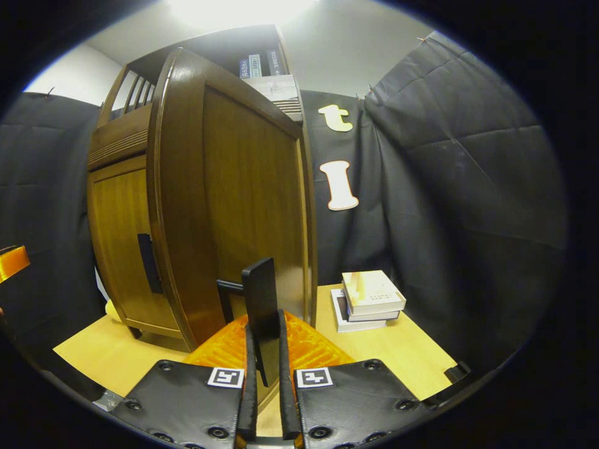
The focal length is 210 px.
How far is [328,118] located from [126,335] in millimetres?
1605

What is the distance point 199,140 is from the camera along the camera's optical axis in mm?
110

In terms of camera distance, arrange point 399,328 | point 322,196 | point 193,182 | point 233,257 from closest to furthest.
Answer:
point 193,182, point 233,257, point 399,328, point 322,196

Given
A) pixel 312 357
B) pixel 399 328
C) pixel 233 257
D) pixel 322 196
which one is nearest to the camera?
pixel 312 357

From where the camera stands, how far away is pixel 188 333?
103 mm

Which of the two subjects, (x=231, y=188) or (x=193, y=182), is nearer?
(x=193, y=182)

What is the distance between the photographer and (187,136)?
10.1 cm

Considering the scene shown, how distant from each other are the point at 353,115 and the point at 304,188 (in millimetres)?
1192

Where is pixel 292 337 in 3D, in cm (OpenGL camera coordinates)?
(-0.1, -7.0, -9.4)

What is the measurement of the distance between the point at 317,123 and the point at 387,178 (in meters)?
0.559

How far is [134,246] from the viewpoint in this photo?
0.311 meters

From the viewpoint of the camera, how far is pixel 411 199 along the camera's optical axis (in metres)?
0.853

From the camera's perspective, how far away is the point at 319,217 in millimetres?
1074

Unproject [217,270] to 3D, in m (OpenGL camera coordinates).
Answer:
(-0.058, -0.038, -0.131)

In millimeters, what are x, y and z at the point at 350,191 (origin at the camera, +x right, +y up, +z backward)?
(292, 206, -1088)

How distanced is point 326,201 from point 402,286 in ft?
2.152

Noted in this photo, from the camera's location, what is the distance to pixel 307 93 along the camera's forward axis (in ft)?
3.766

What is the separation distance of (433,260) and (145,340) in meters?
1.130

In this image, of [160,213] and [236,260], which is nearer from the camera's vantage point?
[160,213]

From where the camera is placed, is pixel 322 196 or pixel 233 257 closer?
pixel 233 257

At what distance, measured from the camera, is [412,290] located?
819 millimetres

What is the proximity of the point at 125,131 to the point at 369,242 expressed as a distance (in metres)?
1.176

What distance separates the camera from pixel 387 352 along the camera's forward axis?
38.9 cm
